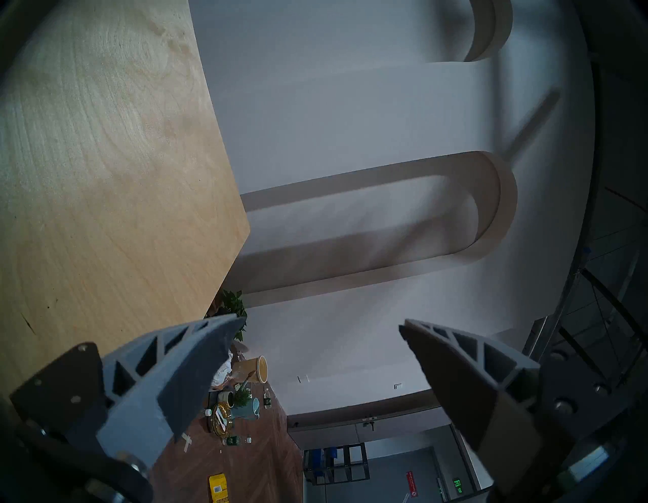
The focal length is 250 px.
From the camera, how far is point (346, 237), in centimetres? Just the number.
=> 177.2
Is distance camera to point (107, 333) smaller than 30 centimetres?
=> yes
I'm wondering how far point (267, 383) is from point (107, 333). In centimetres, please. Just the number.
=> 267.0
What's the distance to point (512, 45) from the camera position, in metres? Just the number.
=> 1.049
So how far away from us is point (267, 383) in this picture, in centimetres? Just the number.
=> 242.7
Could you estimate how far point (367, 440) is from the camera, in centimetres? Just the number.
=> 291.3
